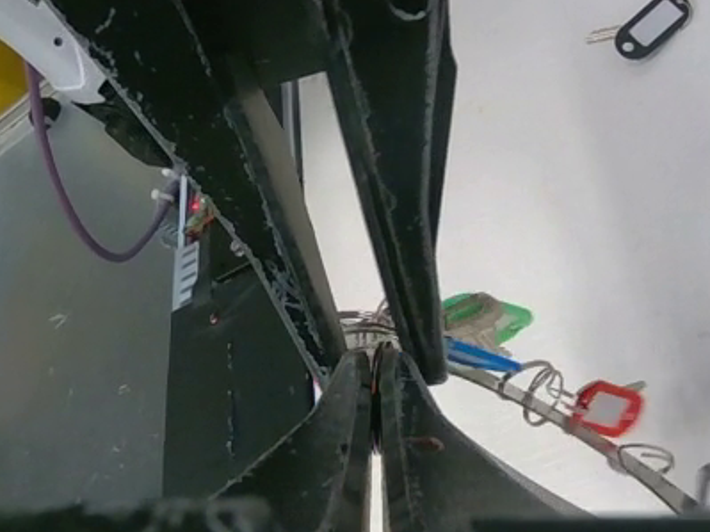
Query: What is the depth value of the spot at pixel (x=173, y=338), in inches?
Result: 23.1
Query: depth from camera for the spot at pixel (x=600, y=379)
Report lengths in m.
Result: 0.368
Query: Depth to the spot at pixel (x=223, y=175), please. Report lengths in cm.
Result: 13.3
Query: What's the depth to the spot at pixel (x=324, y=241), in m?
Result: 0.531
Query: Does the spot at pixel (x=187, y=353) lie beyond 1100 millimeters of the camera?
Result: No
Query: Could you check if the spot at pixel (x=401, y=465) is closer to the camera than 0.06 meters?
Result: No
